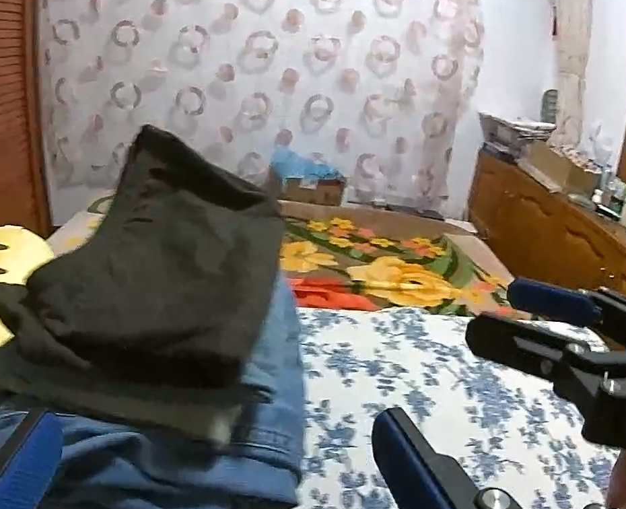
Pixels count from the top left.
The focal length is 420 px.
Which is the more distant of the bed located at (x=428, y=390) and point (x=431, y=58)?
Point (x=431, y=58).
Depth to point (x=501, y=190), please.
About 2.08 meters.
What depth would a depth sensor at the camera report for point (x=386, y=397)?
About 0.35 meters.
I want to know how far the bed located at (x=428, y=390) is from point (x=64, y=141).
About 2.15 meters.
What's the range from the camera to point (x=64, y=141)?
About 1.84 meters.
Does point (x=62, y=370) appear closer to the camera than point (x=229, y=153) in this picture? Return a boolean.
True
